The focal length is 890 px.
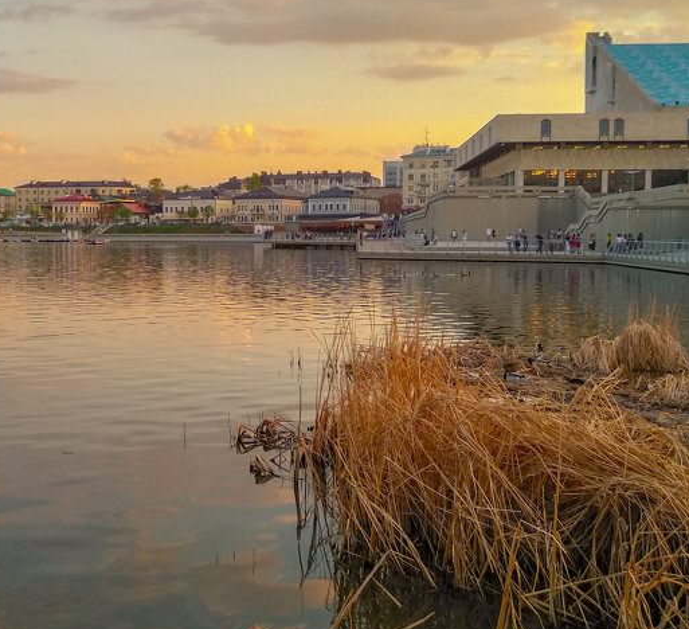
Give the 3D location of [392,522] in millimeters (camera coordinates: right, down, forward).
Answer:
(373, 1634, 7115)

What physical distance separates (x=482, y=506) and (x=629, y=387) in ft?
26.1

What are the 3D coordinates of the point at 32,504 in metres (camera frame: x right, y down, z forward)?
(-3.00, 1.84, 8.44)

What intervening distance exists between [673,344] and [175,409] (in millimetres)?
8638

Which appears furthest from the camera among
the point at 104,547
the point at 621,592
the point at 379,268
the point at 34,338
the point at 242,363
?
the point at 379,268

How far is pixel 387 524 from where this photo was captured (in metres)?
7.20

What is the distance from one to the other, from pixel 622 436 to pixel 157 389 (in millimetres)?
9102

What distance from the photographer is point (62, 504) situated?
333 inches

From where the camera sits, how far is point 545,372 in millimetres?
15189

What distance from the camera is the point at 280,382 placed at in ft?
51.0

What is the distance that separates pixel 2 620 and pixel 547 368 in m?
11.3

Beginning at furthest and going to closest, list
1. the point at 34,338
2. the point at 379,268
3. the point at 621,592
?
the point at 379,268 → the point at 34,338 → the point at 621,592

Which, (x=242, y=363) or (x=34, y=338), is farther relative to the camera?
(x=34, y=338)

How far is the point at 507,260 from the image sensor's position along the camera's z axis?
61.3 metres

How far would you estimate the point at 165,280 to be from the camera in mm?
46068

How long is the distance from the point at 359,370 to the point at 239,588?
3931 mm

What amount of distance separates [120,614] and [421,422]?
111 inches

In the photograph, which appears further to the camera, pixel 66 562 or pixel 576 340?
pixel 576 340

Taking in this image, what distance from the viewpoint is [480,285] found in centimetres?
4159

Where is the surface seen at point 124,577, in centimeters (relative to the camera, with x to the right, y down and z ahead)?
(-170, 203, 681)

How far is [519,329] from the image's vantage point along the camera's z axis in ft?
77.9

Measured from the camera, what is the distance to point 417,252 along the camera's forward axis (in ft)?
214
